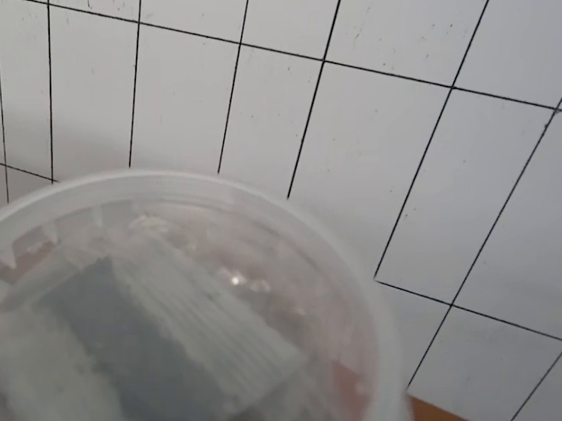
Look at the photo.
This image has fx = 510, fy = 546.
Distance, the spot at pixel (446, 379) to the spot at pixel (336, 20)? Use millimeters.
301 mm
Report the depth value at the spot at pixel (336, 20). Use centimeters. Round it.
34 cm
